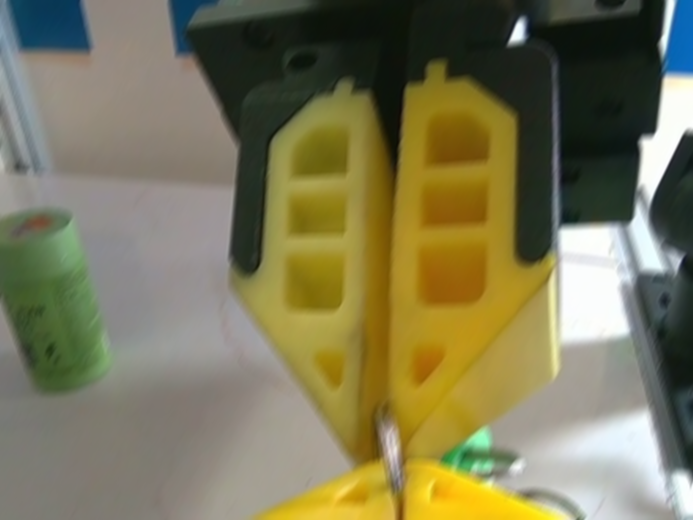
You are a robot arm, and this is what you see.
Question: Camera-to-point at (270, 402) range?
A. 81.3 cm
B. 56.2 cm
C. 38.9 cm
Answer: C

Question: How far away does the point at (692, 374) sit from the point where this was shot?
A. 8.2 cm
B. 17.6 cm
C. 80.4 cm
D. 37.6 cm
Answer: D

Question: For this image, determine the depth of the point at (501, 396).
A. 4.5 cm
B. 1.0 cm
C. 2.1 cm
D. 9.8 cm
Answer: D

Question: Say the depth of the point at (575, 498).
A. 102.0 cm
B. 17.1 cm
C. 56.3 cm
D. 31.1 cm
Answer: D

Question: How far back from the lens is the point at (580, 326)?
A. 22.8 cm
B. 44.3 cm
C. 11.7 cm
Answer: B

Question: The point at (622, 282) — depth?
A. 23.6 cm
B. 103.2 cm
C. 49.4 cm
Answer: C

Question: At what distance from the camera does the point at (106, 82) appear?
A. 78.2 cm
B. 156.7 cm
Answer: A

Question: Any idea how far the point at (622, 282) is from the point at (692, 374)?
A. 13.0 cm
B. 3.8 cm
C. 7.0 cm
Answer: A

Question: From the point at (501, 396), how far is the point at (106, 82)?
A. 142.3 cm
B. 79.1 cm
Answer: B

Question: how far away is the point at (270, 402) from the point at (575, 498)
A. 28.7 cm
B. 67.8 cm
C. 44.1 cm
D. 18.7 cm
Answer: D

